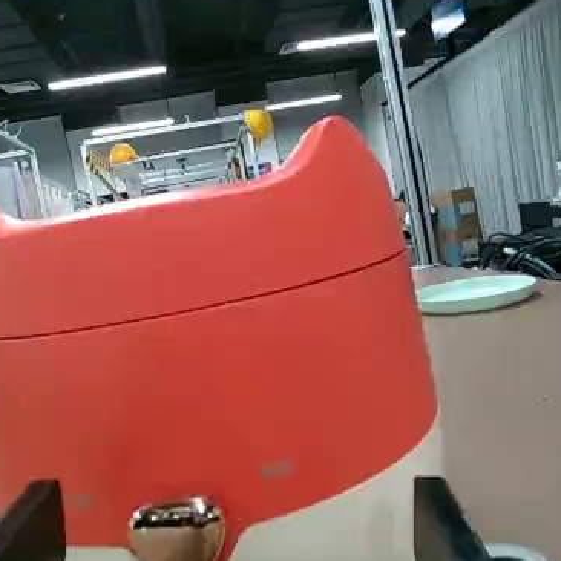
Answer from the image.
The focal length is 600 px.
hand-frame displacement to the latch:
17 millimetres to the left, 14 millimetres down and 1 millimetre back
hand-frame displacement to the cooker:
4 millimetres to the left, 13 millimetres up and 6 millimetres forward
